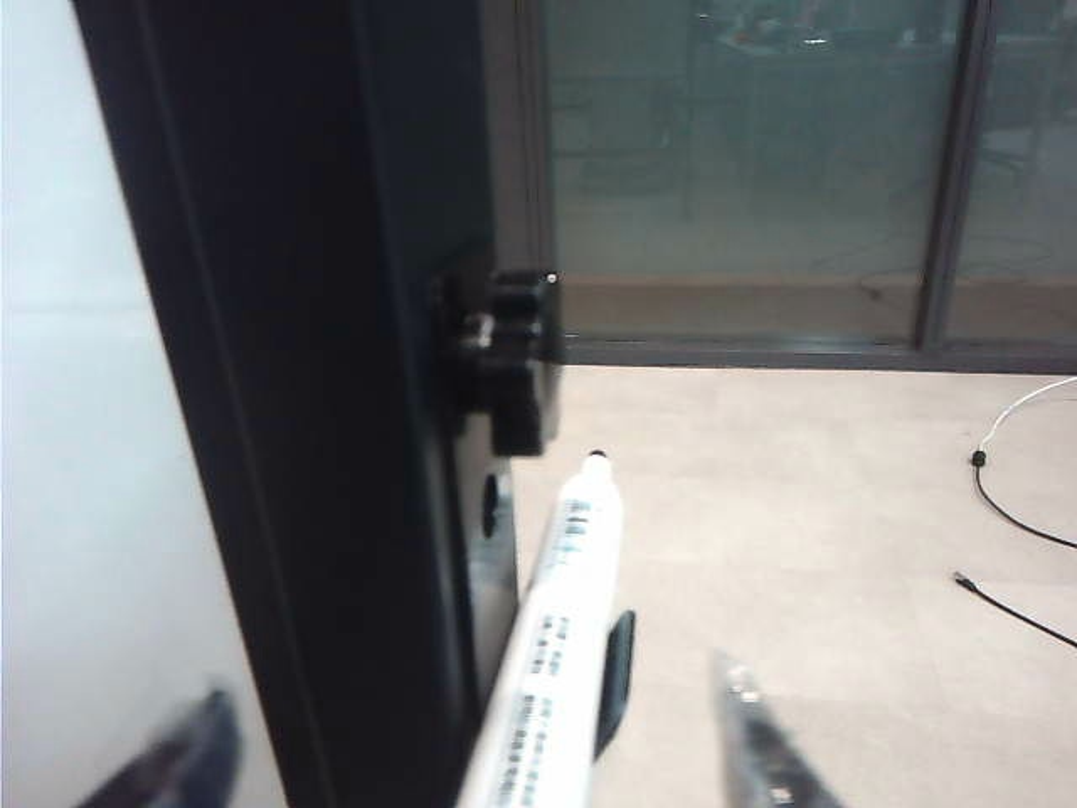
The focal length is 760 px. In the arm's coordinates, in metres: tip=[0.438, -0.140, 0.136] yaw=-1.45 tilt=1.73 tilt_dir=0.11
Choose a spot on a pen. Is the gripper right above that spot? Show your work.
Pen: at (556, 650)
Where the gripper would land: (476, 699)
Gap right in the picture ≈ 0.009 m
Gap up in the picture ≈ 0.011 m
Picture right, in the arm's axes = (cos(yaw), sin(yaw)) = (cos(-1.45), sin(-1.45)) = (0.121, -0.993)
Picture up, in the arm's axes = (-sin(yaw), cos(yaw)) = (0.993, 0.121)
Move = gap right × picture right + gap up × picture up = 0.009 × (0.121, -0.993) + 0.011 × (0.993, 0.121) = (0.012, -0.008) m
Target = tip + move = (0.438, -0.140) + (0.012, -0.008) = (0.450, -0.148) m
Distance to move = √(0.012² + (-0.008)²) = 0.014 m
Lined up (within 0.02 m)? 0.014 < 0.02, so yes
